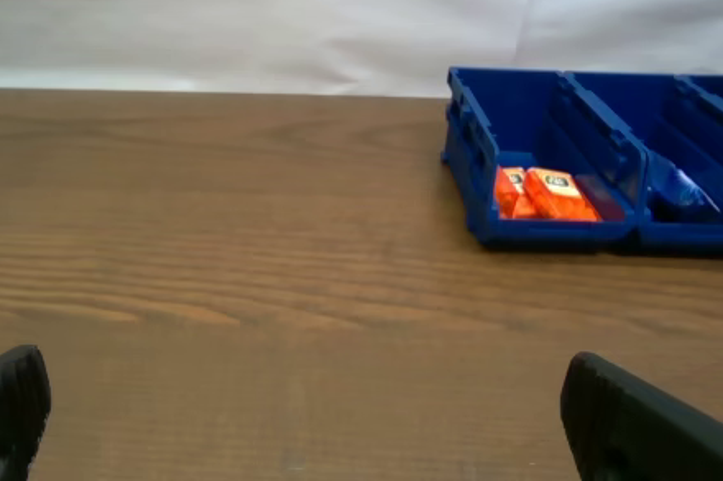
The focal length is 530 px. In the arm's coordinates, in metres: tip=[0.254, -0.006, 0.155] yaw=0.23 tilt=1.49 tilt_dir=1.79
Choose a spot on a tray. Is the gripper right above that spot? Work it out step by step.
Tray: pixel (635, 233)
Where the gripper would land: below the picture
Error right in the picture: about 0.218 m
Error up in the picture: about 0.237 m
Picture right, in the arm's axes = (cos(yaw), sin(yaw)) = (cos(0.23), sin(0.23)) = (0.974, 0.228)
Picture up, in the arm's axes = (-sin(yaw), cos(yaw)) = (-0.228, 0.974)
Move = error right * picture right + error up * picture up = 0.218 * (0.974, 0.228) + 0.237 * (-0.228, 0.974) = (0.158, 0.281) m
Target = tip + move = (0.254, -0.006) + (0.158, 0.281) = (0.412, 0.275) m
Length of the move = sqrt(0.158^2 + 0.281^2) = 0.322 m
Lined up (within 0.02 m)? 0.322 >= 0.02, so no
